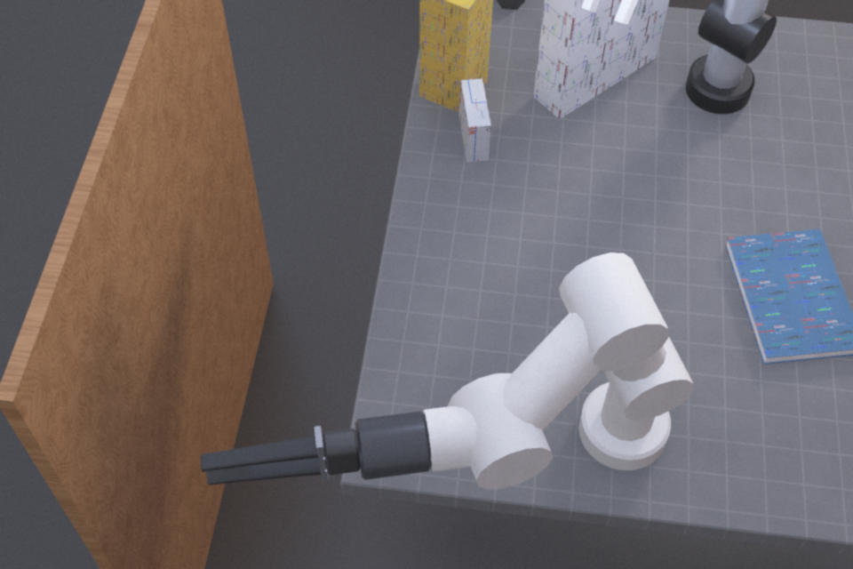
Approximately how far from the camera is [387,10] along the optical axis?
3.01 meters

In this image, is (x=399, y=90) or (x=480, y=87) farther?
(x=399, y=90)

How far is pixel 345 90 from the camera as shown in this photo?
112.28 inches

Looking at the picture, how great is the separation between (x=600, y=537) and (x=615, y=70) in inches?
38.24

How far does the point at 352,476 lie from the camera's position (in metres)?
1.31

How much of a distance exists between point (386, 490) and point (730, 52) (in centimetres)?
73.7

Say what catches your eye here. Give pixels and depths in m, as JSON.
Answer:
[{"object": "box", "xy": [474, 120], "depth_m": 1.519}]

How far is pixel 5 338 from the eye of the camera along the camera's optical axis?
244.5 centimetres

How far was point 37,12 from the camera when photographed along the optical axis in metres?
3.00

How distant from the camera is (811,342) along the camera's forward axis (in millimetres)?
1396

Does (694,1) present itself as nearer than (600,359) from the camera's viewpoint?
No

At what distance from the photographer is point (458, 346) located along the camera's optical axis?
4.621 feet

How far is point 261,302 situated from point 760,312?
49.43 inches

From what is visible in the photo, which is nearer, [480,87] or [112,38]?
[480,87]

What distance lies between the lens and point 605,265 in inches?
42.83

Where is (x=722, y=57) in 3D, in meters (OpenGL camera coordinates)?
(0.398, 0.305, -1.561)

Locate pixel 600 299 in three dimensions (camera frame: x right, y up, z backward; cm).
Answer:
(16.0, -1.4, -107.2)

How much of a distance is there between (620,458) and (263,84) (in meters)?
1.82
